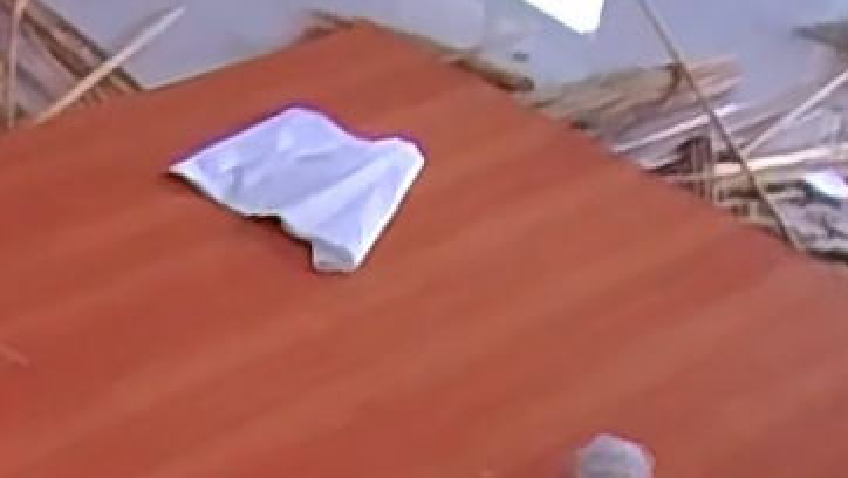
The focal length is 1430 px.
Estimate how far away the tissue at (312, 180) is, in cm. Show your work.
Endpoints: (188, 155), (359, 267)
True size ≈ 14.1 cm
Size in pixels = sqrt((359 - 188)^2 + (267 - 155)^2) = 204 px
Depth = focal length * true size / size in pixels = 1430 * 14.1 / 204 = 98.8 cm
